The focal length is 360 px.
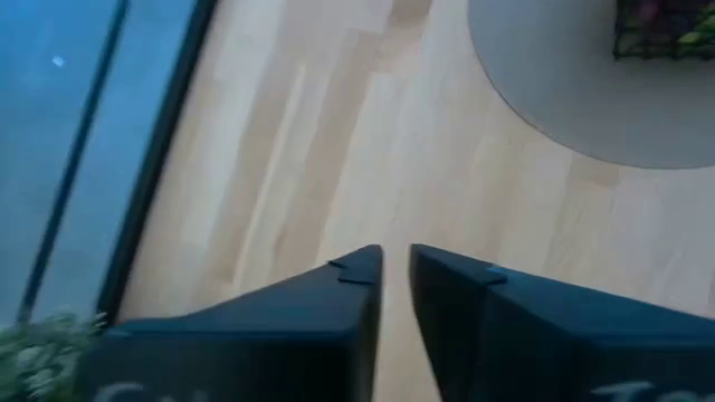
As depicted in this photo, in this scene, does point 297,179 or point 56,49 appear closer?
point 297,179

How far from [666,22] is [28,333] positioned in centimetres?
64.4

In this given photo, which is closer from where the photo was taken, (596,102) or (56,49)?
(596,102)

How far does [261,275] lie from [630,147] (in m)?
0.42

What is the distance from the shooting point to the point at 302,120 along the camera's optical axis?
44.5 cm

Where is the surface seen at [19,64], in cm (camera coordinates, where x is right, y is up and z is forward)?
(-164.3, 68.0, 172.7)

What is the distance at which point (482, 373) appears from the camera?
6.0cm

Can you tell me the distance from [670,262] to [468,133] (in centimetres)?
23.2

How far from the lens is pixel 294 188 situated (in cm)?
43.4

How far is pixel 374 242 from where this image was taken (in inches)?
15.94

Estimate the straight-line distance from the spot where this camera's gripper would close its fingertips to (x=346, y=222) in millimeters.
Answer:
306

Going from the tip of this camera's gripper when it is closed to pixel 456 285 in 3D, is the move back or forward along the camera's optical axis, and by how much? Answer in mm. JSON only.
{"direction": "back", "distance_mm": 31}

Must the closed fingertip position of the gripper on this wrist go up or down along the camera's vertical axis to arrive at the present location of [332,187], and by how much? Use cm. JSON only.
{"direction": "up", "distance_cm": 4.0}

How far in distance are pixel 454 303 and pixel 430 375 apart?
0.34 meters

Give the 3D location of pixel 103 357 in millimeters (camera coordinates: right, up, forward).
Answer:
(-25, -15, 35)

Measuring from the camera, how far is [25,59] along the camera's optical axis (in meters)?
1.72

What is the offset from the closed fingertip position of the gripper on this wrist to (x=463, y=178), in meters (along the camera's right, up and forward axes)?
(0.102, 0.049, 0.286)

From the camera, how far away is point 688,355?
3.6 cm

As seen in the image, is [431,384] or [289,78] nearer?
[431,384]

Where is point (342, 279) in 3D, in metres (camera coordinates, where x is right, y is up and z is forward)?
(-0.004, -0.015, 0.075)

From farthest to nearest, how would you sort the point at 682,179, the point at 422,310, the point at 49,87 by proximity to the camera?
1. the point at 49,87
2. the point at 682,179
3. the point at 422,310

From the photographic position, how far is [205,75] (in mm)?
483

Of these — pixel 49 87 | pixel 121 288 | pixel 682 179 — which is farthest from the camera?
pixel 49 87

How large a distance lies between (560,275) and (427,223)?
0.14m

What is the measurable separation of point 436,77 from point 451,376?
1.300ft

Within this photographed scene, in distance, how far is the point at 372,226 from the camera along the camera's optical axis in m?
0.41

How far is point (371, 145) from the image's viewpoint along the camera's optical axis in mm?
422
